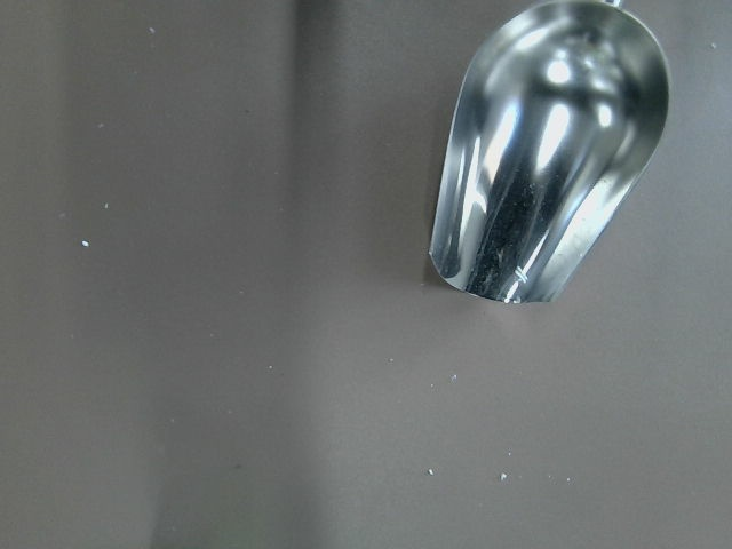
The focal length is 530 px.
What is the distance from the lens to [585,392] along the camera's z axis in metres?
0.29

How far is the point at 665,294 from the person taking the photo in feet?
0.96

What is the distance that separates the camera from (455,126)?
0.25 meters

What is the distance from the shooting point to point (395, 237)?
0.944 ft

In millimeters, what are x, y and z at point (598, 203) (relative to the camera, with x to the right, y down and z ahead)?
(114, -34, 260)

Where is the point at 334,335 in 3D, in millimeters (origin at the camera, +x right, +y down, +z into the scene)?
(-18, 35, 290)

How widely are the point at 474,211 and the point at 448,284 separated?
4.5 centimetres

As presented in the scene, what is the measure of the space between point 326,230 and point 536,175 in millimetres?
112

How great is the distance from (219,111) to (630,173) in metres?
0.21

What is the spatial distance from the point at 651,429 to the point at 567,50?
0.21 meters

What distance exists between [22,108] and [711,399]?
1.343 ft

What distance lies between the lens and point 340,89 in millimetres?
282

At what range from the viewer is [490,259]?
27.2 centimetres

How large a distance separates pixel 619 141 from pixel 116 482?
0.32 m

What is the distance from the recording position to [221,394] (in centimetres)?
29.1

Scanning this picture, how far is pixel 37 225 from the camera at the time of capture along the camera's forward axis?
28.4 cm

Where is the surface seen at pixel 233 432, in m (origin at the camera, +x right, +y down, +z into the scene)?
(-0.074, 0.089, 0.293)

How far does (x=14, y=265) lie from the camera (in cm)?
28.5
